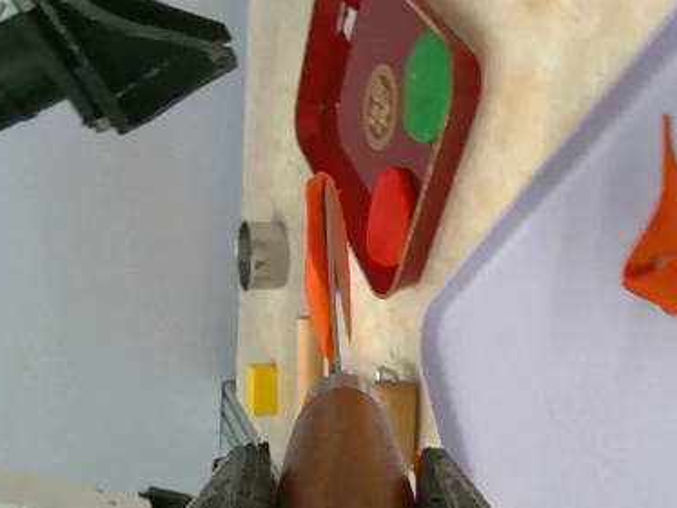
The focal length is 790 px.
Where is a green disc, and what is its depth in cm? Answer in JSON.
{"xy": [427, 69], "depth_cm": 45.0}
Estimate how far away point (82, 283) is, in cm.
92.2
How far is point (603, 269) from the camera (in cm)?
32.7
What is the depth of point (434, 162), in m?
0.43
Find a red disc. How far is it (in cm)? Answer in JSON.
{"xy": [391, 209], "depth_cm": 50.2}
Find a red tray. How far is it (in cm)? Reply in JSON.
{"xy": [353, 147], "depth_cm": 58.2}
